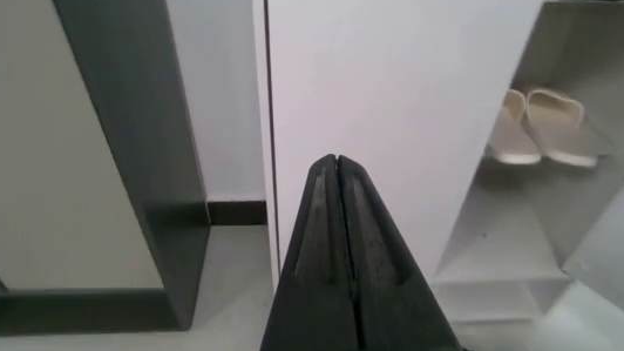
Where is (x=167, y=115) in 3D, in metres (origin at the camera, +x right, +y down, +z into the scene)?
(-0.245, -0.101, 0.644)

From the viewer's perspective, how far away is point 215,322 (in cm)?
77.9

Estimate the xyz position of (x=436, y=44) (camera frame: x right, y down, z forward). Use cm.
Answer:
(12.9, -13.6, 40.4)

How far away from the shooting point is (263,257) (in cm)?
90.6

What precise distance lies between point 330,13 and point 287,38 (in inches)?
1.88

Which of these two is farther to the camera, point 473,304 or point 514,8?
point 473,304

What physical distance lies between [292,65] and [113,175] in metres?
0.275

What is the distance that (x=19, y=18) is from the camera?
1.183 ft

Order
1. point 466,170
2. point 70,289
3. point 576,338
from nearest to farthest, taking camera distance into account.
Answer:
1. point 466,170
2. point 70,289
3. point 576,338

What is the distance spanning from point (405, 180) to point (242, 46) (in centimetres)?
39.6

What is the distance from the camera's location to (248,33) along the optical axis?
2.237 ft

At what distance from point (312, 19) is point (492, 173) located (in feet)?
2.210

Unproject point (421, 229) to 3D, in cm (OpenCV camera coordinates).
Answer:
(16.7, 8.3, 59.2)

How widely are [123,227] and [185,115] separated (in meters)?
0.286

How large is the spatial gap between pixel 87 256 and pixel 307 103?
1.411ft

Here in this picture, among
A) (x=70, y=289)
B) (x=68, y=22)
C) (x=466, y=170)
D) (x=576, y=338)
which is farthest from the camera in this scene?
(x=576, y=338)

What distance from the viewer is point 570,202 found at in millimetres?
694

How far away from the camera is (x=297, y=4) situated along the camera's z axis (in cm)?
36.9

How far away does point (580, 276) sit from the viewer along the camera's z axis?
68.5cm

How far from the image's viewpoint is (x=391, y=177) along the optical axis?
519 mm

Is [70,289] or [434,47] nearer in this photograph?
[434,47]

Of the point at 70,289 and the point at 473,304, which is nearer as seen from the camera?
the point at 70,289

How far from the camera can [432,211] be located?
56.8 cm
